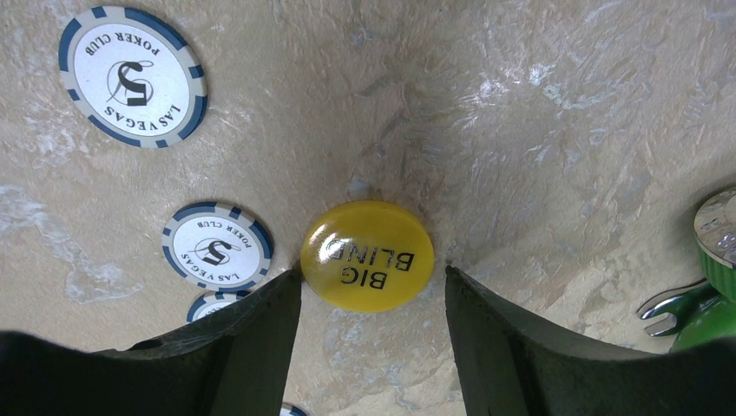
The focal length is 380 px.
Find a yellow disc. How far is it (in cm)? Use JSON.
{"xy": [366, 250], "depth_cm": 13.7}
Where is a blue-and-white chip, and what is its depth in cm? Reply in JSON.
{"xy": [128, 64], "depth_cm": 10.6}
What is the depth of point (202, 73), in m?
0.109
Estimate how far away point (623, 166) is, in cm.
12.9
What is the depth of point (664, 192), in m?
0.135
